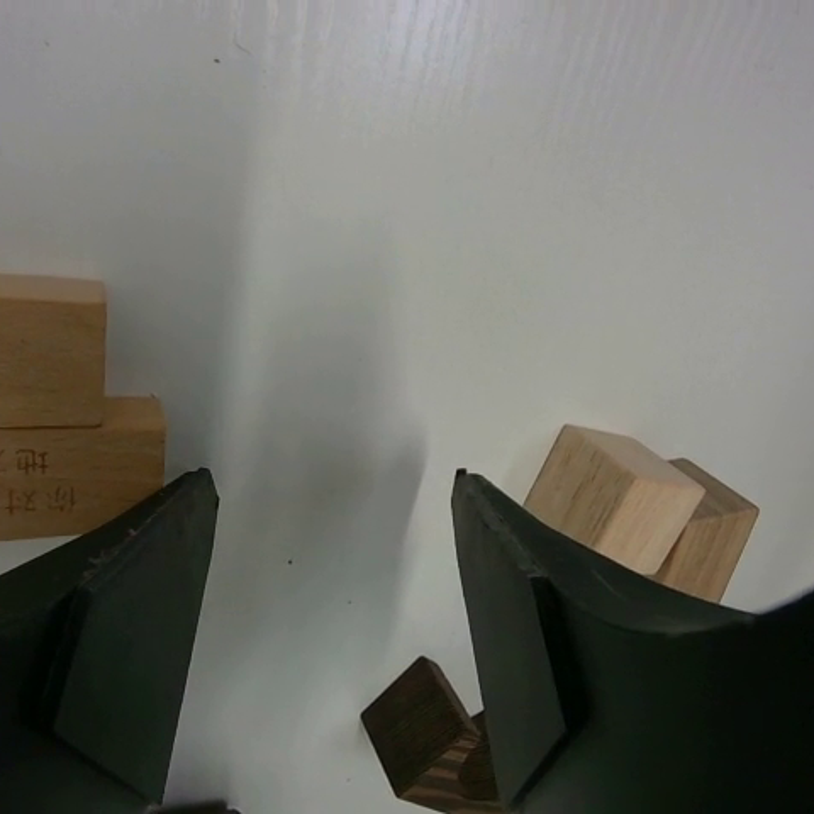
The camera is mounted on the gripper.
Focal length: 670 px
In a copy of this image mirrored top-to-bottom, is the dark block @ x=423, y=719 to the left or right of the tan cube @ x=616, y=490?

Left.

In normalised coordinates running from -1 at the right edge to +1 at the left edge, is the tan cube @ x=616, y=490's horizontal coordinate negative or positive?

Negative.

If the photo were flipped upside down, which of the dark block @ x=423, y=719 or the tan cube @ x=616, y=490 would end up nearer the bottom edge?

The tan cube.

